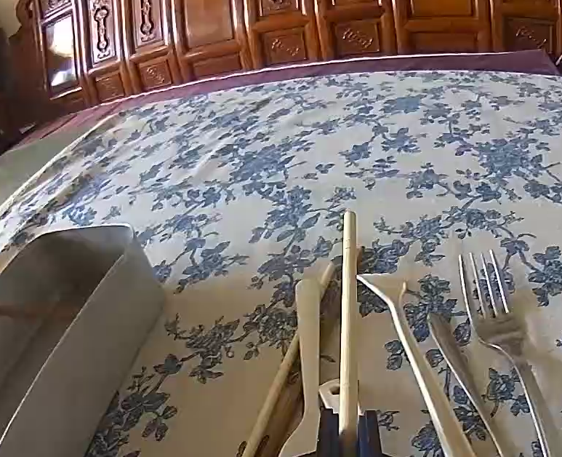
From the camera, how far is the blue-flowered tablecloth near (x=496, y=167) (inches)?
13.6 in

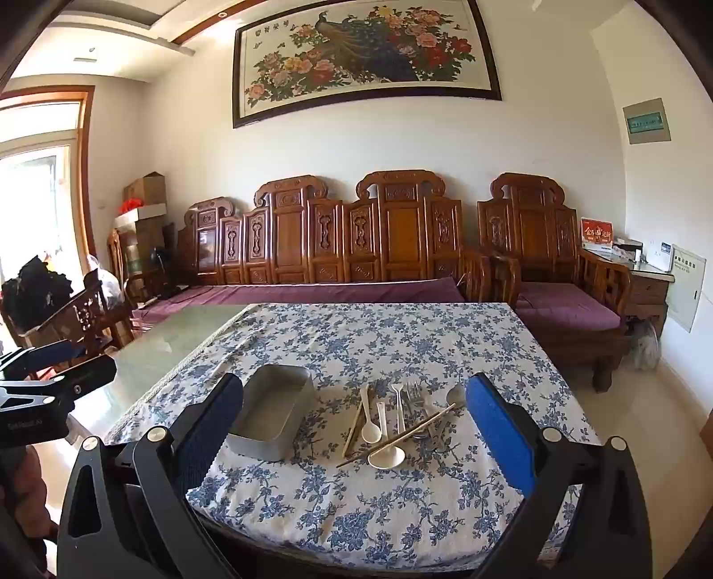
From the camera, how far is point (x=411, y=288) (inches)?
55.3 in

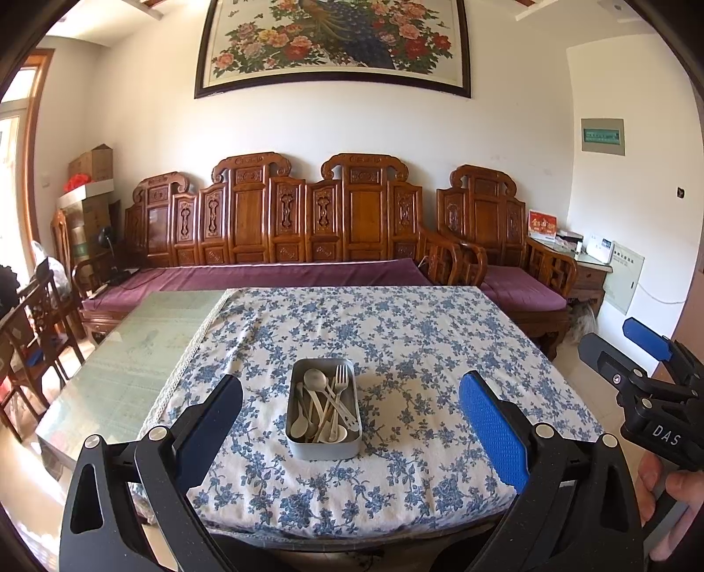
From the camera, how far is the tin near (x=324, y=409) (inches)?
18.7 in

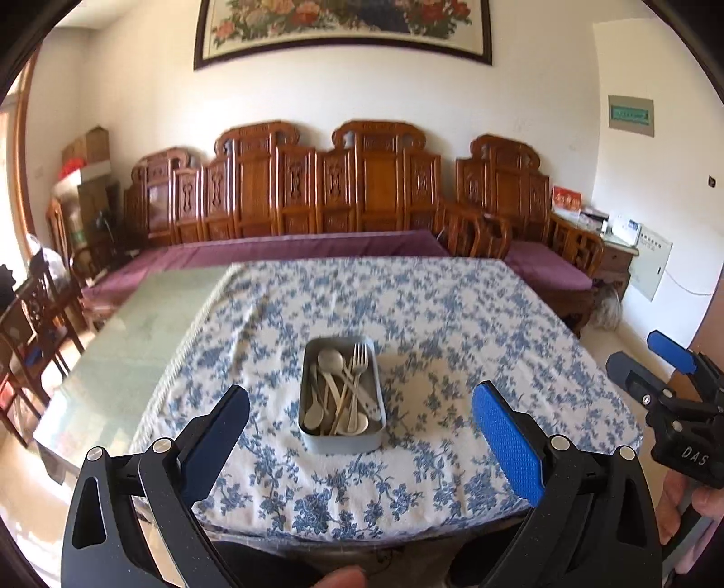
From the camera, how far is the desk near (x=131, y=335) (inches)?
22.0 in

